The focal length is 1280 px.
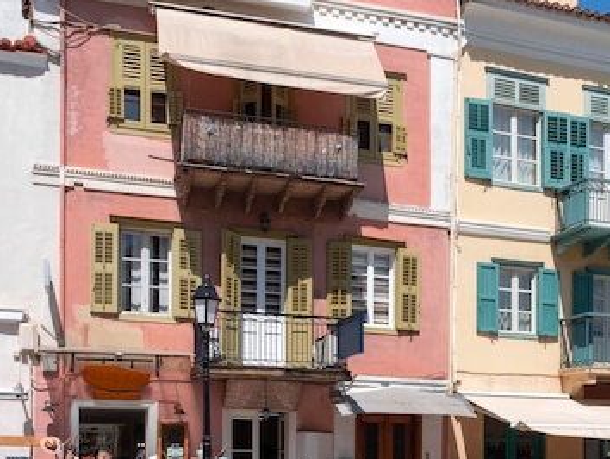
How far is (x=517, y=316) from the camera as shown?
956 inches

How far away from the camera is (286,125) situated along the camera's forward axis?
2187 centimetres

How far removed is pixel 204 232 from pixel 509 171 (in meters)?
6.34

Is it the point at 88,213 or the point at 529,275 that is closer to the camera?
the point at 88,213

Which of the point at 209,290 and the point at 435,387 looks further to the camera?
the point at 435,387

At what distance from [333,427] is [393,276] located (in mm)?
2964

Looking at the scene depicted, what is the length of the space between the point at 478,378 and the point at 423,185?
3.71 metres

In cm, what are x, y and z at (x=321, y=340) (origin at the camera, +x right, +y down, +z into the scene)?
(28, 189, 2179)

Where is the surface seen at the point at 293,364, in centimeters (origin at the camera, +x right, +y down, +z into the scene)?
(-19, 227, 2158)

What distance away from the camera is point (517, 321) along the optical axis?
24276 millimetres

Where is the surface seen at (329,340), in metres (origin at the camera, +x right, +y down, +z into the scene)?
(0.43, 1.89, 21.81)

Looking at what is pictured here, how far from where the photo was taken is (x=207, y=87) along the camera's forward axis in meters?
21.8

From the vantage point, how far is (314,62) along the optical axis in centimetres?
2161

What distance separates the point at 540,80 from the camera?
24679 millimetres

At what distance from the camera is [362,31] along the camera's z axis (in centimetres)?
2323

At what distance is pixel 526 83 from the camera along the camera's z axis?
24.6m

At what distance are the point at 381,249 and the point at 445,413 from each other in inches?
128

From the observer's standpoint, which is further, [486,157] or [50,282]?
[486,157]

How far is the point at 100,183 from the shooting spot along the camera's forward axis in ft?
68.7

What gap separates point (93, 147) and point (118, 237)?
1.50 metres

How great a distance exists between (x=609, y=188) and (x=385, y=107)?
4895 mm
